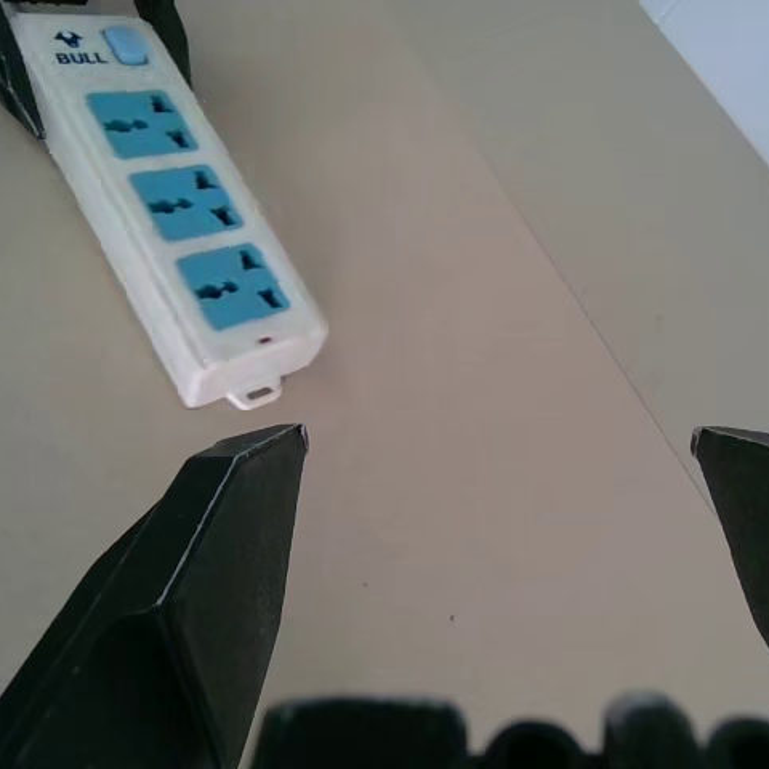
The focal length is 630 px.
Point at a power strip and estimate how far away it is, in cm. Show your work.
Position in the image: (226, 311)
Edges: (96, 234), (229, 160)
Apparent size = √((229 - 96)² + (234 - 160)²) = 152 px
True size ≈ 5.8 cm
Distance = focal length × true size / apparent size = 630 × 5.8 / 152 = 24.0 cm
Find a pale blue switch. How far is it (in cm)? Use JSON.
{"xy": [127, 40], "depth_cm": 25.8}
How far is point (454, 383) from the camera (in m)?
0.31
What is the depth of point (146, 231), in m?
0.22
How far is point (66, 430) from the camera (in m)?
0.21
